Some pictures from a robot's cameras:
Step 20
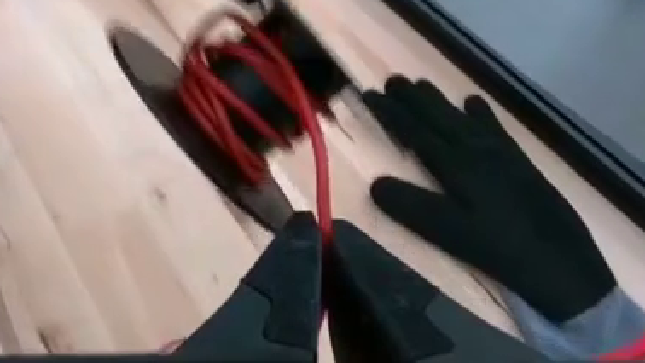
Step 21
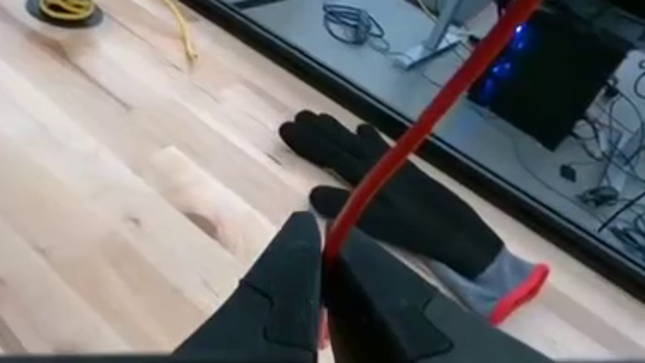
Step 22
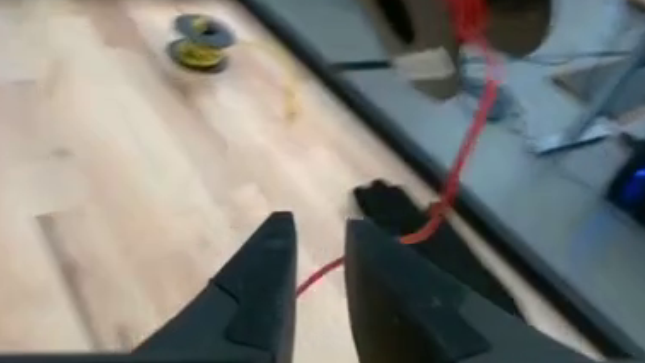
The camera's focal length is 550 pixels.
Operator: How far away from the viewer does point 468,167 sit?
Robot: about 2.223 m
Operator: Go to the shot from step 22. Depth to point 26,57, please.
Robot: about 0.480 m
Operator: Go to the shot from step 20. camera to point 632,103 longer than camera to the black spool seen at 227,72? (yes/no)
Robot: yes
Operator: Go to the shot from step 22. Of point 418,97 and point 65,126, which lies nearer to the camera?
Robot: point 65,126
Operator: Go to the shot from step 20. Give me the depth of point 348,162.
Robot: about 0.357 m
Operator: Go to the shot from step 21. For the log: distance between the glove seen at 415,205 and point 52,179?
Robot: about 0.250 m
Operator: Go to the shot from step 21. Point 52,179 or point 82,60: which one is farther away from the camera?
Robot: point 82,60
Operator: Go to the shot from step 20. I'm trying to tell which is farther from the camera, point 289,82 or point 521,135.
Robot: point 521,135
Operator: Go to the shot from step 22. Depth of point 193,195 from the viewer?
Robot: about 0.433 m
